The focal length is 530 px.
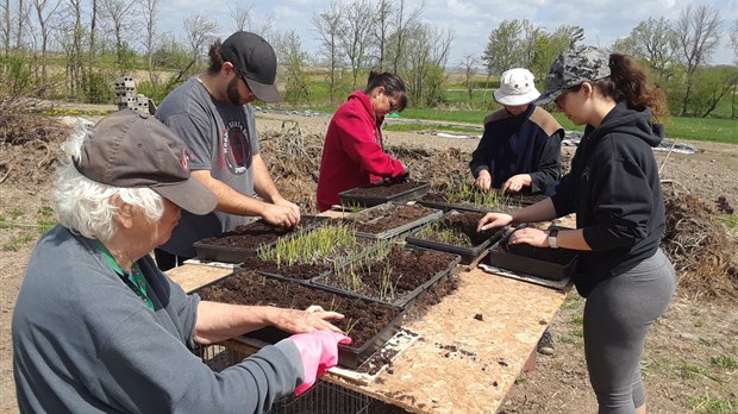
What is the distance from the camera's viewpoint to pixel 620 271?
2107 mm

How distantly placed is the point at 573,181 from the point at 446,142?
1050 centimetres

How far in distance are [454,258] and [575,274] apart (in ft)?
1.88

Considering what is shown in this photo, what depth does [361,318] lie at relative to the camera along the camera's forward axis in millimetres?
1937

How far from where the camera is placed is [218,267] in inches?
103

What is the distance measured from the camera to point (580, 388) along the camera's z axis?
3650 millimetres

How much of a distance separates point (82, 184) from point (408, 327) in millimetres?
1280

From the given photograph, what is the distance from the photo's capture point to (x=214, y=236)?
296 cm

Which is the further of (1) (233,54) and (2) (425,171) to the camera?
(2) (425,171)

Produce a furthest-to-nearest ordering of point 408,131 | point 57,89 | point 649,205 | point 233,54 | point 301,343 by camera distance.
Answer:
point 408,131 > point 57,89 > point 233,54 > point 649,205 > point 301,343

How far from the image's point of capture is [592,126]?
232 cm

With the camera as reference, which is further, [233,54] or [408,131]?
[408,131]

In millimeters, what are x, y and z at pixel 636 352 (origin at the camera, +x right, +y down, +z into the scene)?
(1090, 595, 2143)

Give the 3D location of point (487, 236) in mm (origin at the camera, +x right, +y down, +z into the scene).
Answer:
(680, 167, 3016)

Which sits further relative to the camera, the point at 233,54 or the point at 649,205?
the point at 233,54

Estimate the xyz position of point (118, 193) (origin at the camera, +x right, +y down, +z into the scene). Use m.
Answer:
(-0.56, -0.03, 1.17)

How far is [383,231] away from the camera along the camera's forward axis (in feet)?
10.2

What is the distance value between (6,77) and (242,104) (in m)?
9.11

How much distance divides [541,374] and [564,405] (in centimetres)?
33

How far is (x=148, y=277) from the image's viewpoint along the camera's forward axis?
4.79ft

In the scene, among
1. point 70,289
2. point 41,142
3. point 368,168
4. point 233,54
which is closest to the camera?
point 70,289

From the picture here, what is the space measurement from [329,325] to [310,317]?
0.07 m

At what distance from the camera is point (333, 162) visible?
13.6 ft
